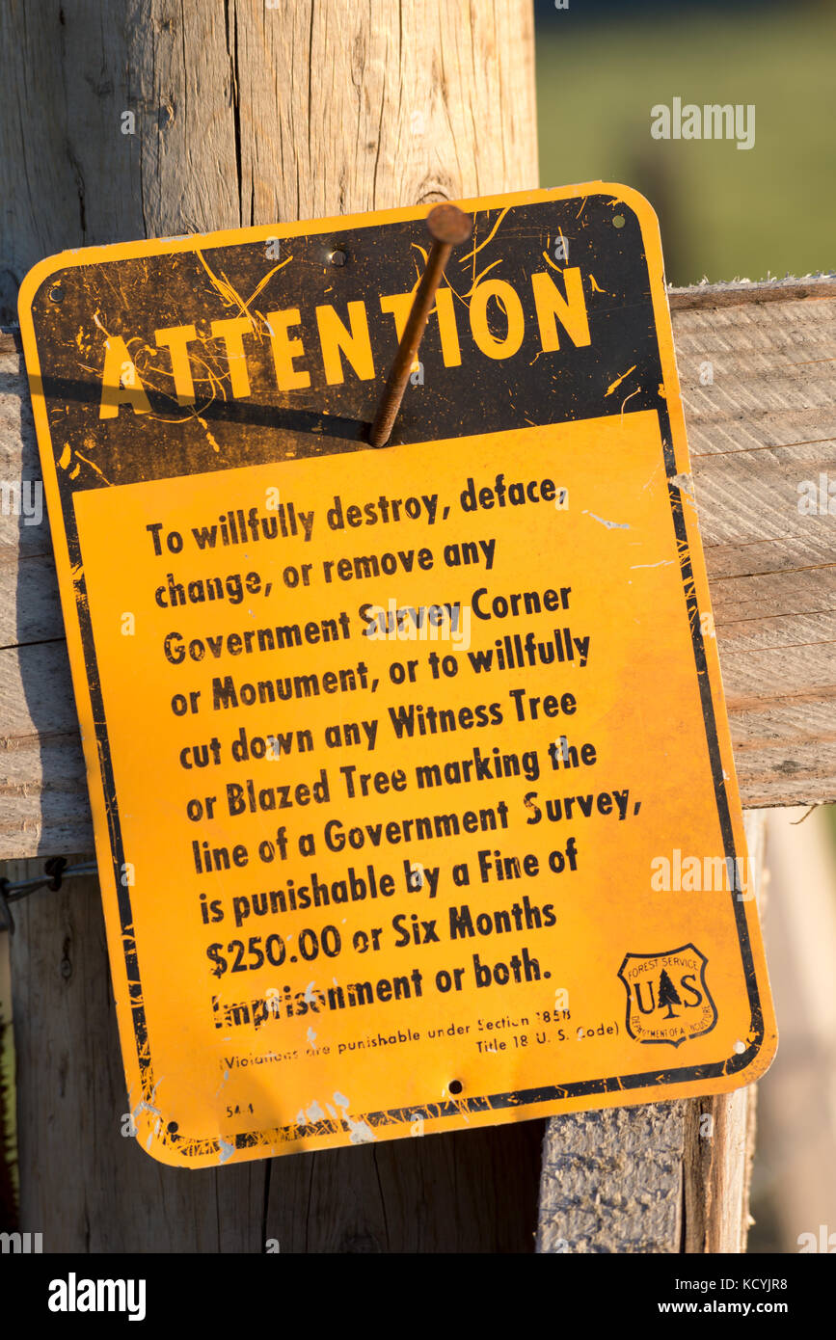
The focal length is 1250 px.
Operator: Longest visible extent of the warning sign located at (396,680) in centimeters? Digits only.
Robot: 26.5
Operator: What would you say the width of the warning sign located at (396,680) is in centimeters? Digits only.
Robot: 18.6
